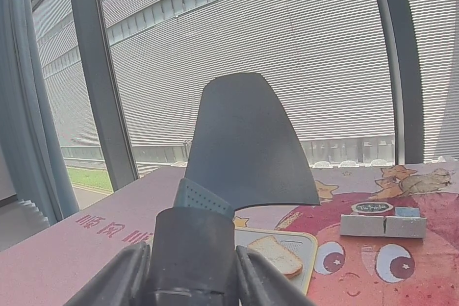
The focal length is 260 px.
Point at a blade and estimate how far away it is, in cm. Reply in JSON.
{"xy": [247, 156], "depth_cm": 11.6}
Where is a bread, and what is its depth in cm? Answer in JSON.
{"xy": [279, 258], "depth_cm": 28.2}
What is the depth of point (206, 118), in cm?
13.8
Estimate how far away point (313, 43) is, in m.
0.903
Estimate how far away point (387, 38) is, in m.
0.720
